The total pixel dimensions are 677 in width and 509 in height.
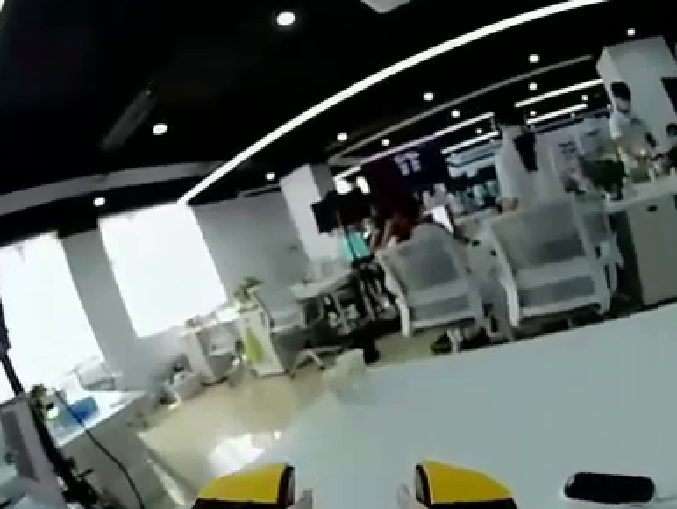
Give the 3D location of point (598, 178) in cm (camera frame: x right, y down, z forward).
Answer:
(191.1, -62.4, 223.2)

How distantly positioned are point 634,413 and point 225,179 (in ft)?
18.70

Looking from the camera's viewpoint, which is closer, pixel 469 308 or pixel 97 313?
pixel 469 308

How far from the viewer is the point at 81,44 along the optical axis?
1.79 metres

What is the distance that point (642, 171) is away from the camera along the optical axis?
236.4cm

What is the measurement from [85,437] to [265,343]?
2.39 metres

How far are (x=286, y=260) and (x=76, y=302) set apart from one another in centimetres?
339.1

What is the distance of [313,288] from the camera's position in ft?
12.42

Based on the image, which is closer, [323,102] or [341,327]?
[323,102]

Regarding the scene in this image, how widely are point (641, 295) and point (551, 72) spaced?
4.12 meters

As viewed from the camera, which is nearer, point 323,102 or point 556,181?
point 556,181

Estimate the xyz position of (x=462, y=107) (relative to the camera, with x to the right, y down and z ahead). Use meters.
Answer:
(1.857, -2.293, 5.190)

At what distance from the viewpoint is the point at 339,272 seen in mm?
4226

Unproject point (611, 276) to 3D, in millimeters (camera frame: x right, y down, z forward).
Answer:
(1341, 72, 1476)

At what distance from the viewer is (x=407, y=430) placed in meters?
0.63

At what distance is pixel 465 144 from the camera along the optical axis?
544.5 centimetres

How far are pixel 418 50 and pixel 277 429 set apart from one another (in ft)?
11.91

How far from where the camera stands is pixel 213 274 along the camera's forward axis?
18.020 feet

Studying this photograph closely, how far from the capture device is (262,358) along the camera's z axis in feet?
12.58

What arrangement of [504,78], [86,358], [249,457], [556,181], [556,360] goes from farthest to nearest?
[504,78], [86,358], [249,457], [556,181], [556,360]

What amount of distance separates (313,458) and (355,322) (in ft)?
11.48

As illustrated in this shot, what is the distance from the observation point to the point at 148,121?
326.1cm

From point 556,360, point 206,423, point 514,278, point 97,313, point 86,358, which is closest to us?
point 556,360
